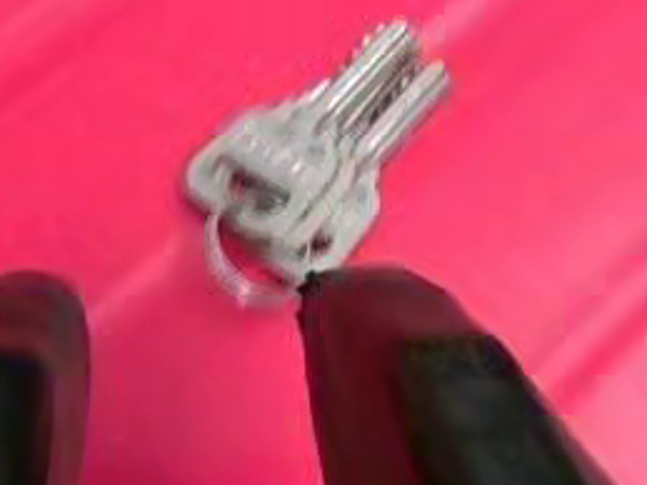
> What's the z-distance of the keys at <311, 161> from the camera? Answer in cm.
~15.8 cm
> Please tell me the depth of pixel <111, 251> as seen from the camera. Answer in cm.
~15.2 cm
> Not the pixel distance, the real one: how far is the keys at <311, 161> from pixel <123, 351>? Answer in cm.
~4.1 cm
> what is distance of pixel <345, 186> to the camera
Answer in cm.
~15.8 cm
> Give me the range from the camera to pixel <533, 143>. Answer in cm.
~16.9 cm
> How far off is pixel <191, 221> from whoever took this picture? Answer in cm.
~15.6 cm
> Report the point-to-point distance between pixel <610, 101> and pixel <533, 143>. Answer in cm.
~1.6 cm
